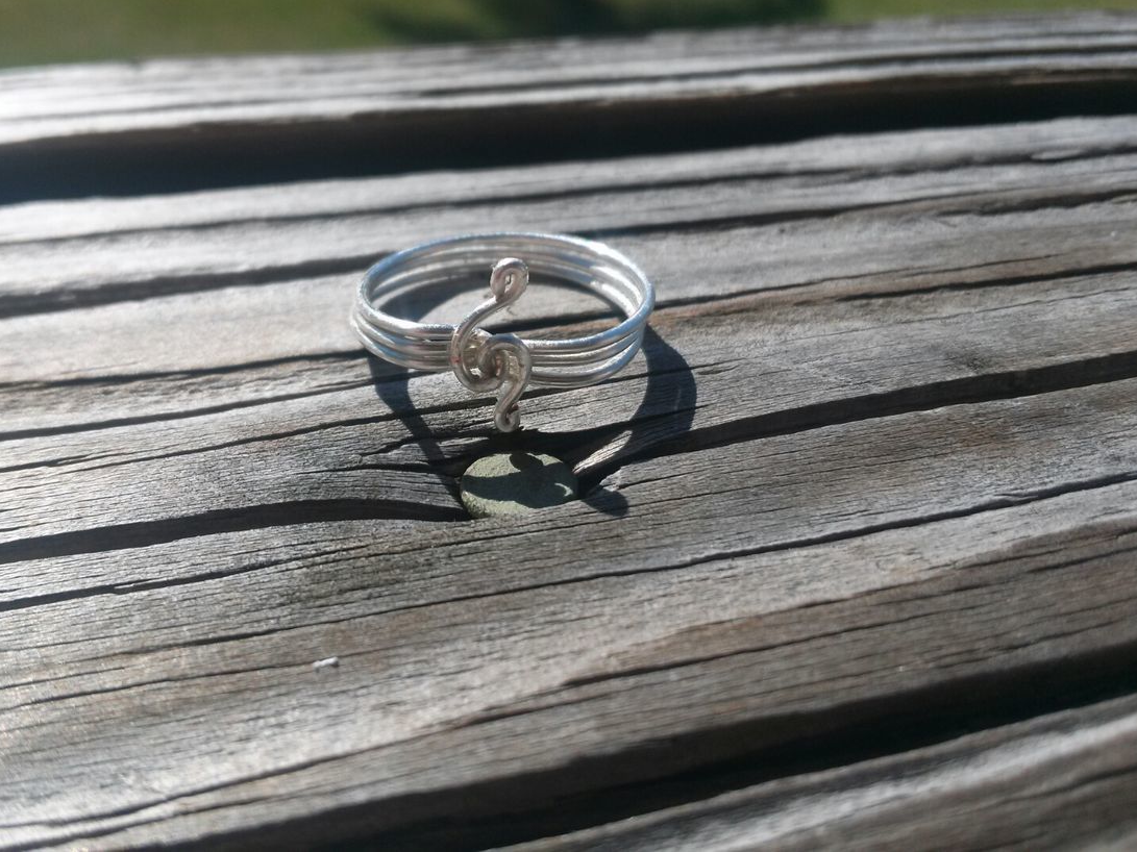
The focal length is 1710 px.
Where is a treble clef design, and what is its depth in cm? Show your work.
Position in the image: (495, 349)
Endpoints: (496, 427), (500, 259)
Size in pixels = sqrt((500 - 496)^2 + (427 - 259)^2) = 168 px
Real size ≈ 1.1 cm
Distance from the camera = focal length * real size / size in pixels = 1710 * 1.1 / 168 = 11.2 cm
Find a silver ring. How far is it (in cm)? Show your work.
Position in the image: (507, 285)
Endpoints: (352, 312), (648, 316)
Size in pixels = sqrt((648 - 352)^2 + (316 - 312)^2) = 296 px
Real size ≈ 2.0 cm
Distance from the camera = focal length * real size / size in pixels = 1710 * 2.0 / 296 = 11.6 cm
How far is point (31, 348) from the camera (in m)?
0.12
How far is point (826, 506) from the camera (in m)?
0.10
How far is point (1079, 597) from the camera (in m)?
0.10
